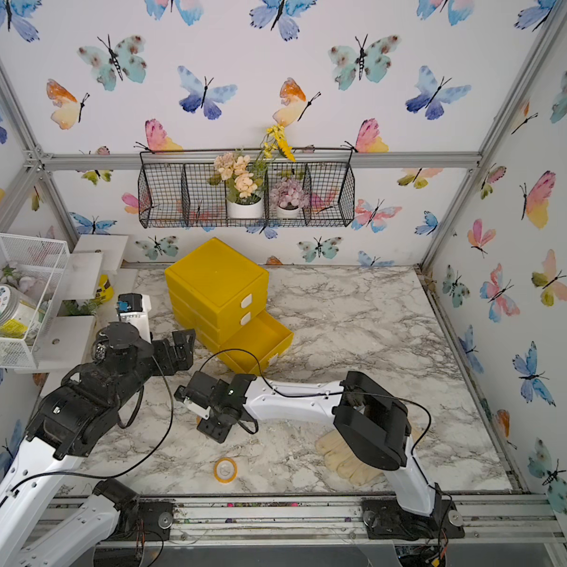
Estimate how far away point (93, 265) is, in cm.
91.9
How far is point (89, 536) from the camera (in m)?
0.576
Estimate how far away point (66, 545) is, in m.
0.534
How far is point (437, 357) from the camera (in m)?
1.012
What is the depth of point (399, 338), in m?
1.054
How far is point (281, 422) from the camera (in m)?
0.895
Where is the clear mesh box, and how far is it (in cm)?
(27, 275), 76.2 cm
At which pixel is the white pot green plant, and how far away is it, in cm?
(68, 308), 96.6 cm
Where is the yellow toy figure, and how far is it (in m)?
(105, 290), 1.078 m
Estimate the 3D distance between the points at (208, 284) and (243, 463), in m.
0.434
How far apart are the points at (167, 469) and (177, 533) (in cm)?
13.1
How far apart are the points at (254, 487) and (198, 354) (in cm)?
37.5
